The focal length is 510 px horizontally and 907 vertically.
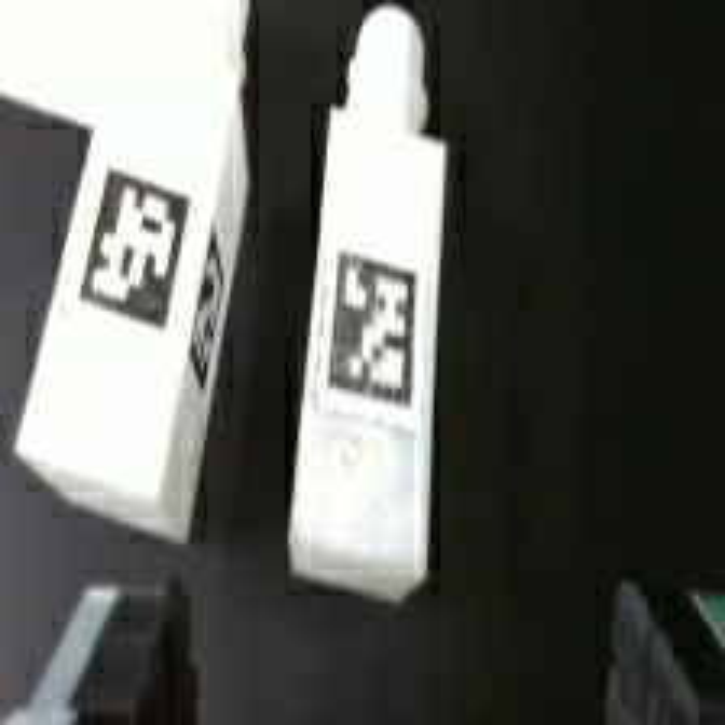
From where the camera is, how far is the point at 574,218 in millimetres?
176

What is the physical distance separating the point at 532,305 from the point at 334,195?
0.241ft

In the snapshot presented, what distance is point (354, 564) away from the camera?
117 millimetres

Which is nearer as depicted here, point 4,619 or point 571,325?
point 4,619

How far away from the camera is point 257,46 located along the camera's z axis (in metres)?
0.172

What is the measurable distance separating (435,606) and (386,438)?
0.134 feet

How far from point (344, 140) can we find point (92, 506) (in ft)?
0.280

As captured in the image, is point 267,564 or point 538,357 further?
point 538,357

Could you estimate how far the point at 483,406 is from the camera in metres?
0.158

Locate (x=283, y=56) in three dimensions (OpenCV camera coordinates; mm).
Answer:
(-28, -57, 172)

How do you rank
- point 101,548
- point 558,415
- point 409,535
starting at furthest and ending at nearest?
point 558,415, point 101,548, point 409,535

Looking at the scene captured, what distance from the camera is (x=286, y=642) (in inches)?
5.39

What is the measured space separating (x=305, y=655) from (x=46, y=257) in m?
0.099

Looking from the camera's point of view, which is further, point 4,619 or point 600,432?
point 600,432

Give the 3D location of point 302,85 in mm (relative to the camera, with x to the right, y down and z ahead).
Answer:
(-22, -51, 171)

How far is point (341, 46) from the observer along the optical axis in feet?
0.578

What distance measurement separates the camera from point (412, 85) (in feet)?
0.499

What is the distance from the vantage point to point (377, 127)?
0.453ft

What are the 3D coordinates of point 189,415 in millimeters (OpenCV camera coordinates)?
(-44, 8, 126)

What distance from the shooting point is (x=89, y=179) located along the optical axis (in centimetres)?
12.3

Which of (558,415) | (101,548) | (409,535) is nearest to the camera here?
(409,535)

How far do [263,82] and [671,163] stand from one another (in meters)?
0.146

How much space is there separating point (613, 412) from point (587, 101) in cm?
6.6
